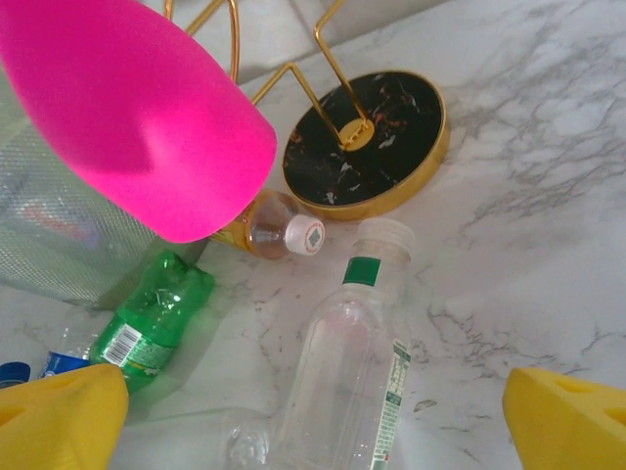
<question>If a robot sorting these two by position mixed up its rule and ordered them left-to-right instead of right-to-left, which comes first, the white cap at (305, 234) or the green bottle at (140, 340)?
A: the green bottle
B: the white cap</question>
<answer>A</answer>
<question>If this shot were printed on clear film and looked at from the back, would the white cap at (305, 234) appear on the right or left of the green bottle at (140, 340)?
A: right
B: left</question>
<answer>B</answer>
<question>Reading the picture as a north-up map, is the green bottle at (140, 340) further north than the white cap at (305, 234)?
A: no
B: yes</question>
<answer>A</answer>
